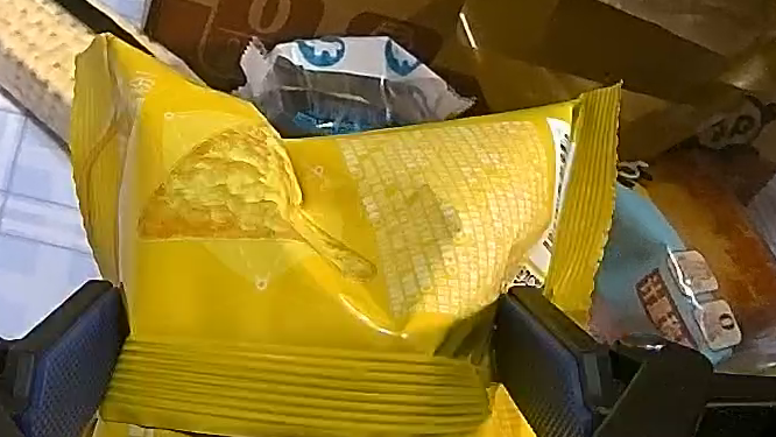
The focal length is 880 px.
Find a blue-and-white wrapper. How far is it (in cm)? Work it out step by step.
Location: (359, 87)
Endpoints: (241, 91), (441, 78)
Size in the image = sqrt((441 - 241)^2 + (91 - 78)^2) = 200 px
Actual size: about 6.5 cm
Depth = focal length * actual size / size in the image = 880 * 6.5 / 200 = 28.6 cm
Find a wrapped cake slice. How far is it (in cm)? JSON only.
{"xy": [720, 239], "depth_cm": 29.5}
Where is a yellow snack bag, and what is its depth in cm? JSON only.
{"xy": [324, 227], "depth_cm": 13.8}
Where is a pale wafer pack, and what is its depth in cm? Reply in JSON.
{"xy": [9, 18], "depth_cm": 28.8}
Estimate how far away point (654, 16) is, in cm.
29.5
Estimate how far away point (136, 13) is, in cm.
34.6
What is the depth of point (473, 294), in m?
0.132
